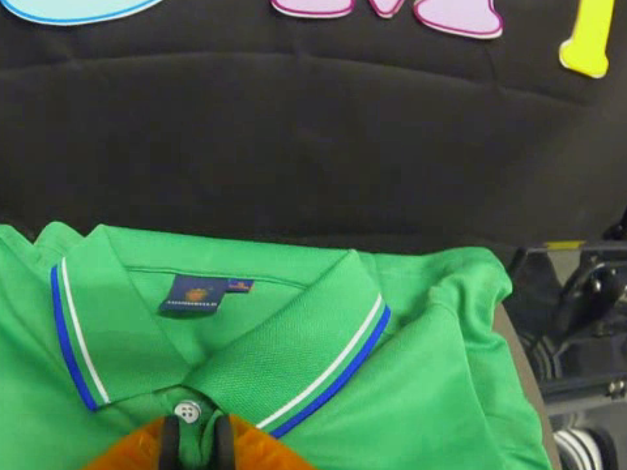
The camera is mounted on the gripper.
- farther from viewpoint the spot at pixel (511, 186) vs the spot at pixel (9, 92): the spot at pixel (511, 186)
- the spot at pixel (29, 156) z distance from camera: 57.4cm
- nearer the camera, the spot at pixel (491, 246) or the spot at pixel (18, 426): the spot at pixel (18, 426)
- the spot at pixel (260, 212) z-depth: 75.0cm
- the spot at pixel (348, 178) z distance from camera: 73.4cm
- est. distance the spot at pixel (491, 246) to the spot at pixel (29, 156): 95.1cm
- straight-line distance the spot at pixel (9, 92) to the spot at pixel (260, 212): 49.5cm
